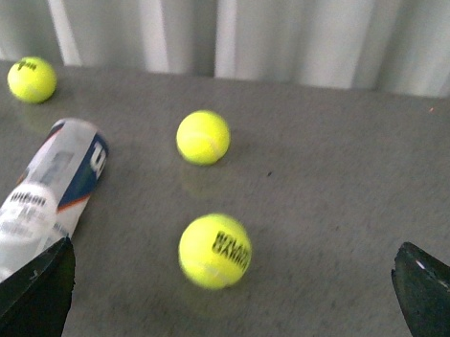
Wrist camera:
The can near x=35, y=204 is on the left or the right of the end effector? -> Left
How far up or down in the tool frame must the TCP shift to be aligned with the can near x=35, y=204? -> 0.141 metres down
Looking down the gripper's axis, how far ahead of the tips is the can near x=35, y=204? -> Roughly 0.215 metres
